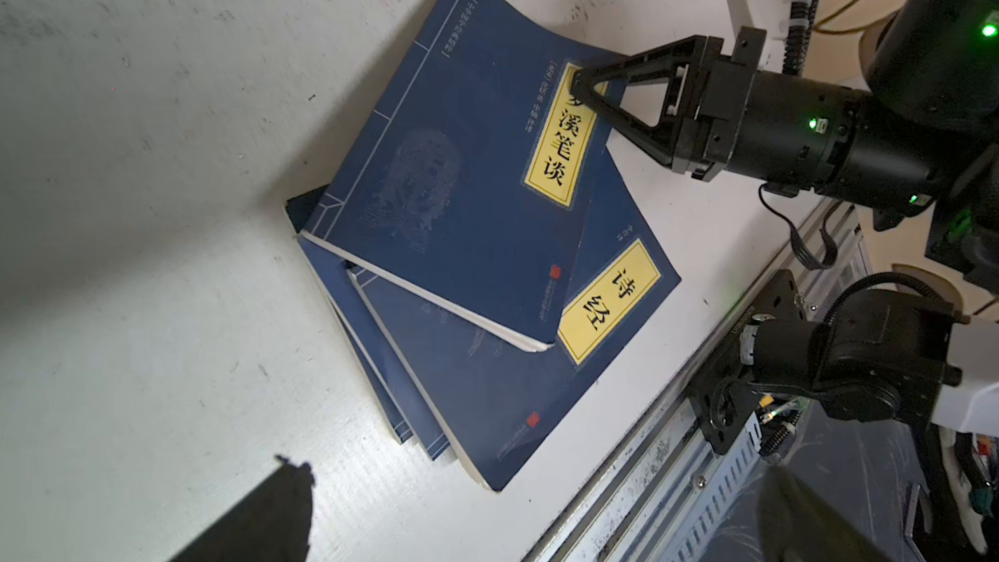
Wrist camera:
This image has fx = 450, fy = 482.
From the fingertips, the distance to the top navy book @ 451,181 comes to 160 millimeters.
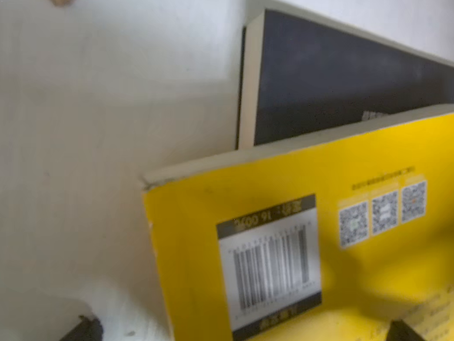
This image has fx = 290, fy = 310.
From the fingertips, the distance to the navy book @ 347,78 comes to 96 millimeters.
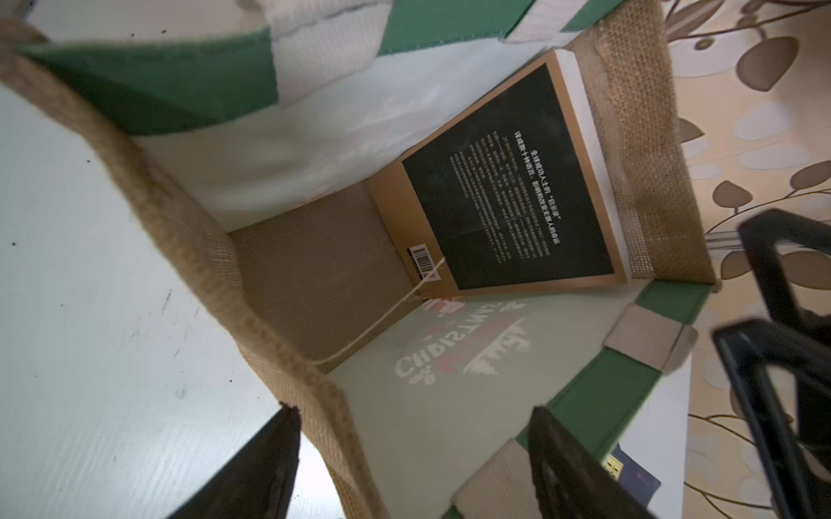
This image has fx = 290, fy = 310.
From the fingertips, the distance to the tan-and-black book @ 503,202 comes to 176 millimeters.
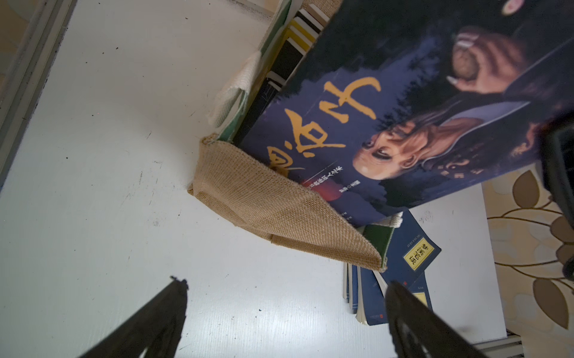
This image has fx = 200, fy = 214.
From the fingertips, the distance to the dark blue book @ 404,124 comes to 116 millimeters.
